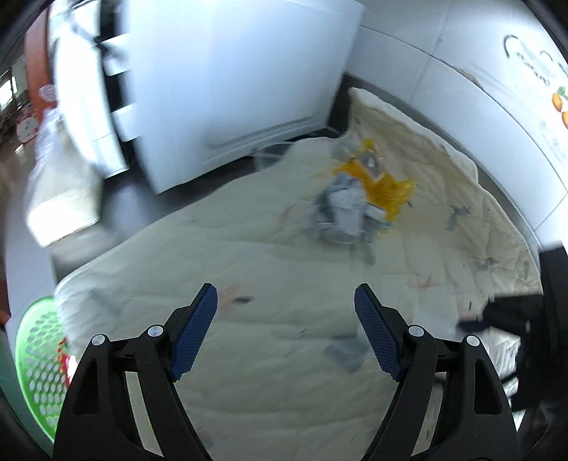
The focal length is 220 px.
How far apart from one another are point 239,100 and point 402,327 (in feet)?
0.765

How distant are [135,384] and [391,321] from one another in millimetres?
190

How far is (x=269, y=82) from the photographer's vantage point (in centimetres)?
20.1

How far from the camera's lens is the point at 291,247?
217 millimetres

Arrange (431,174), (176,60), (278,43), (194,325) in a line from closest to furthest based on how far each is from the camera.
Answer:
(194,325), (176,60), (278,43), (431,174)

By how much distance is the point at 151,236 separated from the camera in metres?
0.190

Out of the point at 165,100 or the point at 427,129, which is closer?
the point at 165,100

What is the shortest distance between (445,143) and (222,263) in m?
0.307

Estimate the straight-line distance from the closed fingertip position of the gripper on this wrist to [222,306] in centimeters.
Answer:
7.2

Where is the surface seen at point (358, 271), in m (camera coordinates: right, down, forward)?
(0.075, 0.044, 0.216)

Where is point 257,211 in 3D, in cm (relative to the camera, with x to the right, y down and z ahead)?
(-3.0, -1.8, 23.3)

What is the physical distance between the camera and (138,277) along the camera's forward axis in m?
0.164

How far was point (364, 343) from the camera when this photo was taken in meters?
0.172

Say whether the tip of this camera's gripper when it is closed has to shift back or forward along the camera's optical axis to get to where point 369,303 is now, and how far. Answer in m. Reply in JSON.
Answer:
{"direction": "back", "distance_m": 0.035}

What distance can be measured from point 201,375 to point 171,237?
0.130m

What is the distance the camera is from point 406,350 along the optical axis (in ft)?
0.207

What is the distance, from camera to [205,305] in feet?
0.315

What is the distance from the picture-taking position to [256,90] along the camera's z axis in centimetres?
20.0

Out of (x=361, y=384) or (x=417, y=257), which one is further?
(x=417, y=257)

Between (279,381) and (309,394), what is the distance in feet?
0.090

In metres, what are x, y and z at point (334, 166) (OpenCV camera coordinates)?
(0.067, -0.086, 0.286)

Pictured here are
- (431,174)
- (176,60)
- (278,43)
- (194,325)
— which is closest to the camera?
(194,325)

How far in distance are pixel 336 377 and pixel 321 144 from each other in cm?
28.6

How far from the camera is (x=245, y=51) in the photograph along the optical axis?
0.493ft

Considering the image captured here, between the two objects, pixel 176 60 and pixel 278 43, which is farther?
pixel 278 43

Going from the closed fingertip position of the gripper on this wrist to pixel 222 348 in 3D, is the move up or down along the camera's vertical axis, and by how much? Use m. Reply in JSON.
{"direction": "down", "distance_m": 0.059}

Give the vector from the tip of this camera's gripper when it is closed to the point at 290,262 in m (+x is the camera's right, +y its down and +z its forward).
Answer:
(0.005, -0.003, 0.076)
